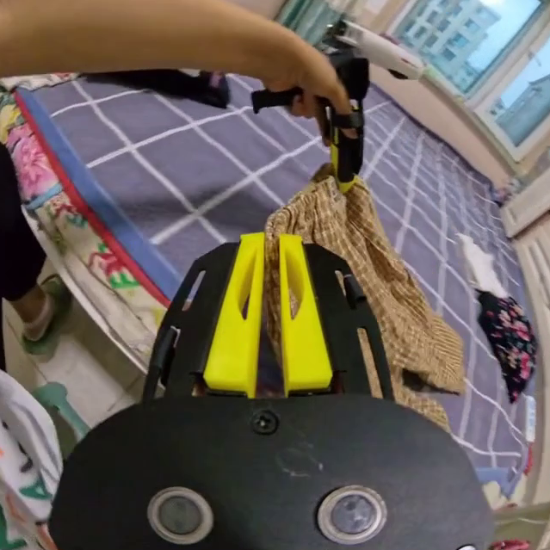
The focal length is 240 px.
Prompt: 0.6 metres — is point (146, 126) closer than that to the camera? Reply YES or NO.
Response: YES

Prompt: Between point (145, 267) and point (486, 113), what's closest to the camera?
Response: point (145, 267)

Prompt: Please determine whether point (477, 83) is closer to the camera than point (182, 229). Reply YES or NO.
Response: NO

Prompt: Say how far point (145, 267) is from point (265, 384). (Unit: meters) Digits only.
Response: 0.239

Prompt: Between point (432, 84) and point (265, 384), which is at greater depth?
Response: point (432, 84)

Prompt: Measure the straight-line distance from point (486, 113) to point (182, 229). (Unit: meters) Digits only.
Response: 2.500

